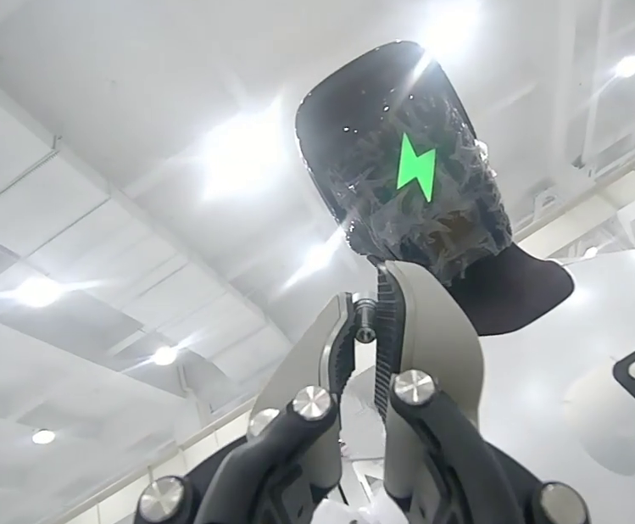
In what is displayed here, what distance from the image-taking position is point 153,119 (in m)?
3.496

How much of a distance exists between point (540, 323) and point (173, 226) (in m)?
4.118

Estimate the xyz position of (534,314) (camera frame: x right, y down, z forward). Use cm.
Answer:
(15.6, 3.7, 27.3)

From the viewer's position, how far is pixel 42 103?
331.4cm

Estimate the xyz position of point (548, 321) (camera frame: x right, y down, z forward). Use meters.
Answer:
(0.158, 0.040, 0.259)

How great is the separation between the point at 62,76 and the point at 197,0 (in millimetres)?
1202

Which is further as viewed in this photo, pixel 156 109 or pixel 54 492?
pixel 54 492

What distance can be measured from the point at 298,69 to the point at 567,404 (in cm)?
356.0

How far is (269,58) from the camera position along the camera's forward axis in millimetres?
3294

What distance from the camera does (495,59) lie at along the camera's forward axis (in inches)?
136.15

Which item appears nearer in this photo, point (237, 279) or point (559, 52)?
point (559, 52)

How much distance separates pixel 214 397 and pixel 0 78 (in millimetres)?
3821

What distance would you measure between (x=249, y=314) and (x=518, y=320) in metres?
4.427

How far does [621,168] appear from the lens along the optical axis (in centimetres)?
409.6

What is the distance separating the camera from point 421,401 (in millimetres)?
82

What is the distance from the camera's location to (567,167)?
4202 mm

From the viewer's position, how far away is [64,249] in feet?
12.690

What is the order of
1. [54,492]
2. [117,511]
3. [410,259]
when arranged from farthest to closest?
[54,492] → [117,511] → [410,259]

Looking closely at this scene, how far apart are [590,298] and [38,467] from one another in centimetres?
709.8

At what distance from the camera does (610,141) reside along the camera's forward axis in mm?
4062

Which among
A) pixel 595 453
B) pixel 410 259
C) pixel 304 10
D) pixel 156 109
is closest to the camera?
pixel 595 453

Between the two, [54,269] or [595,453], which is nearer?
[595,453]

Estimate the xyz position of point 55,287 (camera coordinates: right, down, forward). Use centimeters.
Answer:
(-254.8, 24.9, 410.4)
